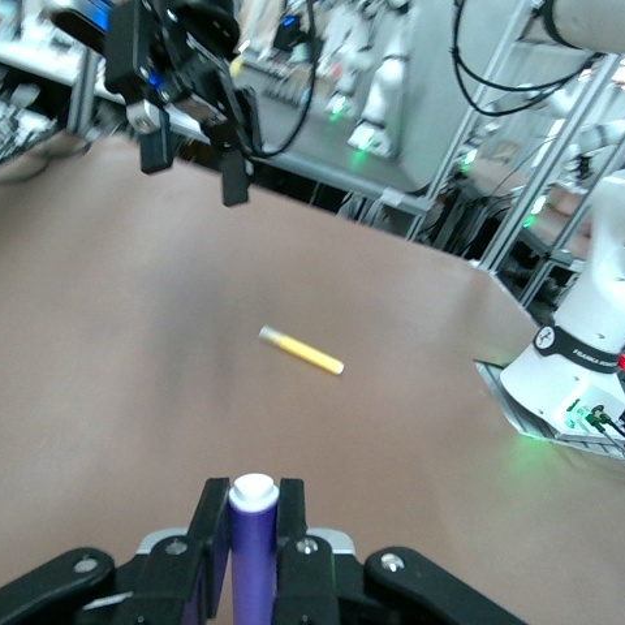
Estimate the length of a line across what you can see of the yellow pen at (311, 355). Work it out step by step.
Real size ≈ 13.7 cm
Edge pixels: (260, 330), (343, 371)
Apparent size = √((343 - 260)² + (371 - 330)²) = 93 px
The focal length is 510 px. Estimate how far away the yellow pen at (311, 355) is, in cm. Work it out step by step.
Depth = focal length · real size / apparent size = 510 · 13.7 / 93 = 75.1 cm
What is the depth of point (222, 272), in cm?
87.9
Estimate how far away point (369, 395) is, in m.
0.725
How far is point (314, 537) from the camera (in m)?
0.121
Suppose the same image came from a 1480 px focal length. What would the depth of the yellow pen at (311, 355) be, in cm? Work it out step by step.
Depth = focal length · real size / apparent size = 1480 · 13.7 / 93 = 218.0 cm
